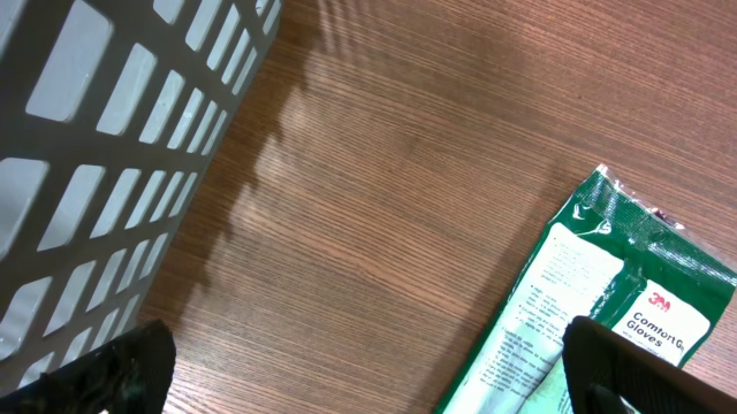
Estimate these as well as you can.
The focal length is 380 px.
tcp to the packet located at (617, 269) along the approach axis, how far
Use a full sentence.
The remaining forward travel before the fingers are even with the packet located at (617, 269) is 13cm.
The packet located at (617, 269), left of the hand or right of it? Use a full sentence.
In this image, the packet located at (617, 269) sits on the gripper's right.
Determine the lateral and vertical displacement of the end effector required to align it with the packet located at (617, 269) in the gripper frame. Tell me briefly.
You'd move 16cm right and 7cm down.
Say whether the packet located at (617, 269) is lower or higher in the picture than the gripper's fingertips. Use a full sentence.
In the picture, the packet located at (617, 269) appears higher than the gripper's fingertips.
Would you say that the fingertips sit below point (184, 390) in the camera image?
No.
